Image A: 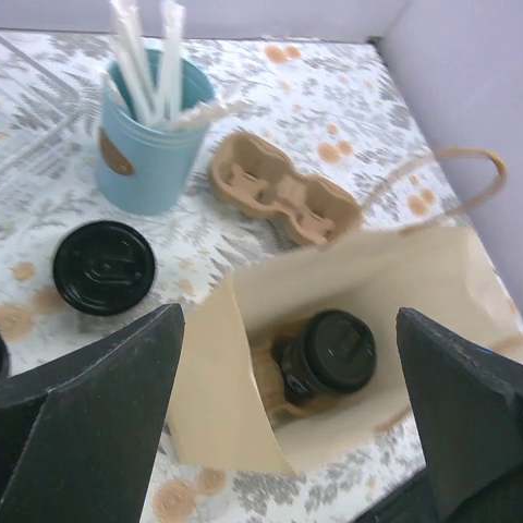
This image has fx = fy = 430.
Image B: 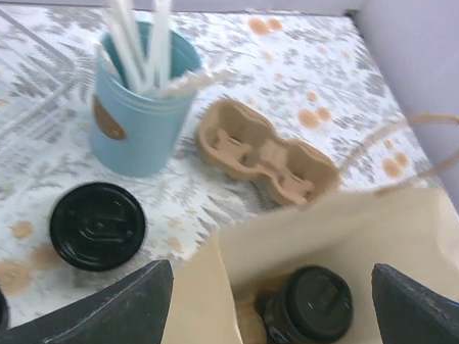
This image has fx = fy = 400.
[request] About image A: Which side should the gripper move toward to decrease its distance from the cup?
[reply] left
